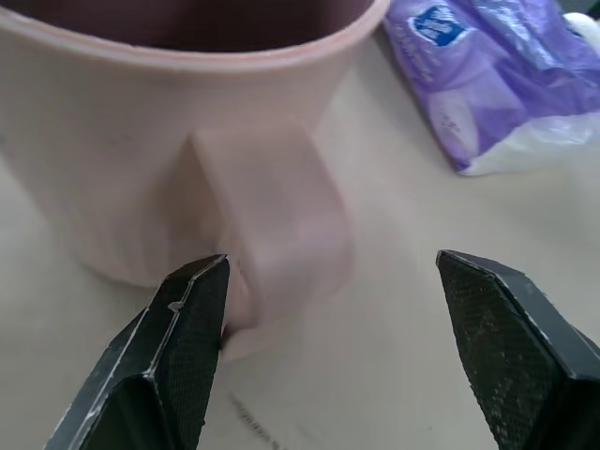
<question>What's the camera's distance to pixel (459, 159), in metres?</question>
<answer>0.207 metres from the camera.</answer>
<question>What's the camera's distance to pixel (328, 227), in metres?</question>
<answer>0.079 metres from the camera.</answer>
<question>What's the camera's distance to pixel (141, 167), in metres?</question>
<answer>0.075 metres from the camera.</answer>
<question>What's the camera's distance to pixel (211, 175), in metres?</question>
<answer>0.070 metres from the camera.</answer>
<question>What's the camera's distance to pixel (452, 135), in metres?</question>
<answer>0.204 metres from the camera.</answer>
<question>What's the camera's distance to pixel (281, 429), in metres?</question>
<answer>0.123 metres from the camera.</answer>
